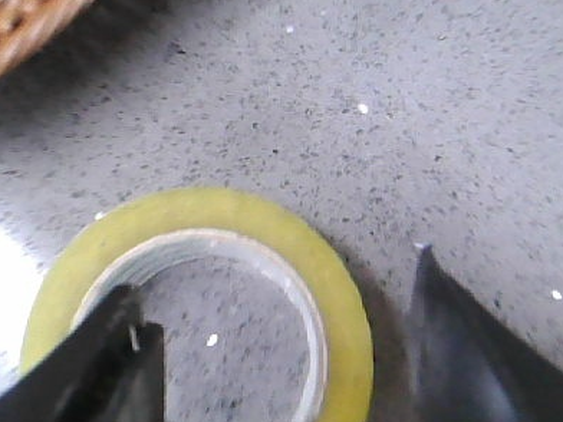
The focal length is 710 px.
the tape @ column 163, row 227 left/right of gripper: Left.
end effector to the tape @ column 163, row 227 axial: 11 centimetres.
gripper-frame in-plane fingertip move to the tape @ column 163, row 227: 4 centimetres left / 4 centimetres down.
